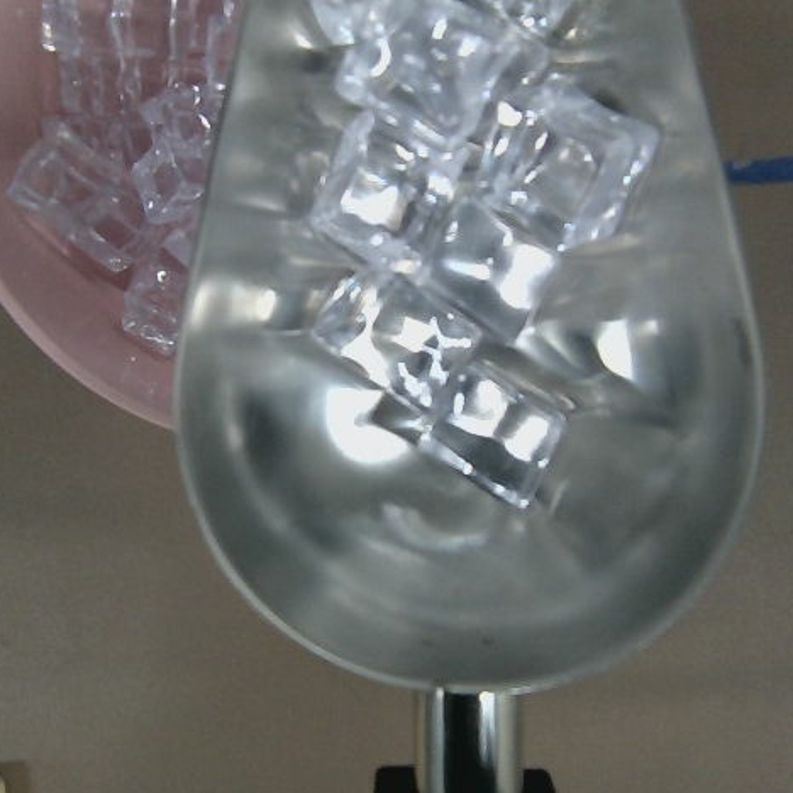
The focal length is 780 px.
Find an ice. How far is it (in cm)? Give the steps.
Position in the image: (378, 324)
Endpoints: (332, 296), (454, 372)
Size in pixels = √((454 − 332)² + (372 − 296)²) = 144 px
Real size ≈ 2.9 cm
Depth = focal length × real size ÷ size in pixels = 780 × 2.9 ÷ 144 = 15.7 cm
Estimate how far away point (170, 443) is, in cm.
30.3
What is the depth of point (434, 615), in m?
0.133
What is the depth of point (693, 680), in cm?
29.3
